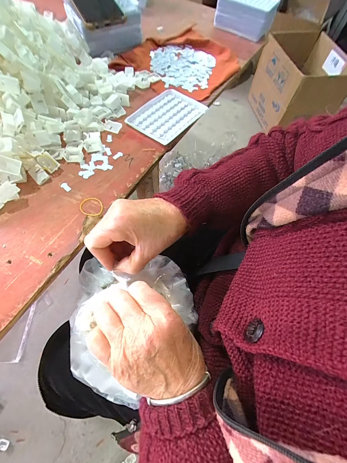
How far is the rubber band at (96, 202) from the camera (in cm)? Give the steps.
Endpoints: (79, 207), (103, 207)
Actual size ~ 3.4 cm
Size in pixels = 103 - 79 = 24 px
Focal length ~ 210 px
Depth = focal length * actual size / size in pixels = 210 * 3.4 / 24 = 29.8 cm
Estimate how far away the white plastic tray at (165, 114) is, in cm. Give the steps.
Endpoints: (124, 122), (207, 107)
Actual size ~ 15.2 cm
Size in pixels = sqrt((207 - 124)**2 + (122 - 107)**2) = 84 px
Depth = focal length * actual size / size in pixels = 210 * 15.2 / 84 = 38.0 cm
